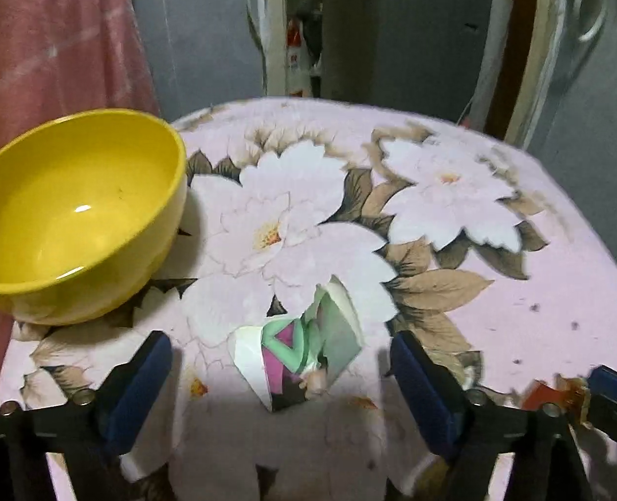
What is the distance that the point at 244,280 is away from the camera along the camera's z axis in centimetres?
14.8

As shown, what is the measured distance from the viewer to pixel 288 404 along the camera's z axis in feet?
0.365

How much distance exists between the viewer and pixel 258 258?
0.155m

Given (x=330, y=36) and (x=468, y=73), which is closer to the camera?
(x=468, y=73)

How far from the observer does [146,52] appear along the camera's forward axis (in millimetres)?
371

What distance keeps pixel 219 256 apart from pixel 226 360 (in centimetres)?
5.8

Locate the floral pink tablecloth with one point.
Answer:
[546,286]

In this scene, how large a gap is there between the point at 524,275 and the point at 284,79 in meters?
0.514

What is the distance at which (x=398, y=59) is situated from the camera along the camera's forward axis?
79.9 cm

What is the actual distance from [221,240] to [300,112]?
128 millimetres

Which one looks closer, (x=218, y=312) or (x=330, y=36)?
(x=218, y=312)

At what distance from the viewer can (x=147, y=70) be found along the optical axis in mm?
334

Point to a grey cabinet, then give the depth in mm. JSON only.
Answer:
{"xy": [404, 21], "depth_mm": 697}

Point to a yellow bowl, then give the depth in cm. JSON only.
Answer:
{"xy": [70, 212], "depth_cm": 15.1}

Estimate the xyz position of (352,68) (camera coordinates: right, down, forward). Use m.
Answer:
(0.177, -0.662, 0.950)

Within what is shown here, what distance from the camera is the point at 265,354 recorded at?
0.405 ft

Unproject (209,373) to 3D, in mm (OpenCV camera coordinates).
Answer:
(-41, 53, 115)

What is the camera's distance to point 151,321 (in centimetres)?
12.7

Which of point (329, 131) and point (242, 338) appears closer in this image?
point (242, 338)

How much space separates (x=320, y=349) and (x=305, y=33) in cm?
146.1
